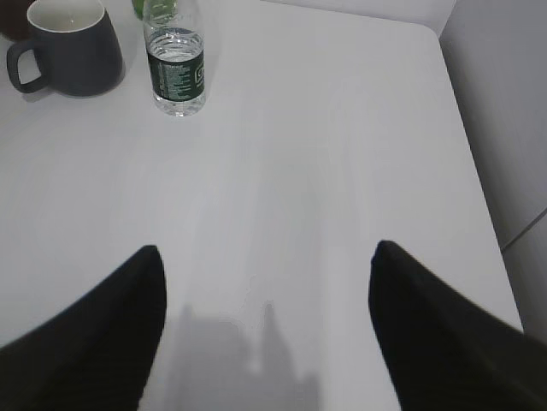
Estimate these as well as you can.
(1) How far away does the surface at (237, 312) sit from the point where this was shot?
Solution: 34.7cm
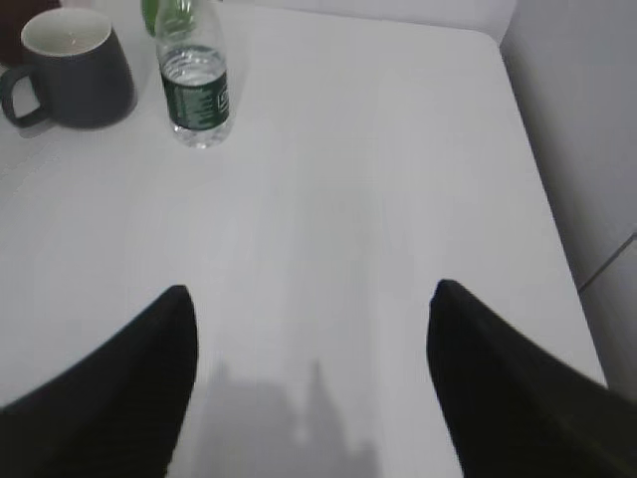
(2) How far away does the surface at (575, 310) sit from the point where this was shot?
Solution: 40.2cm
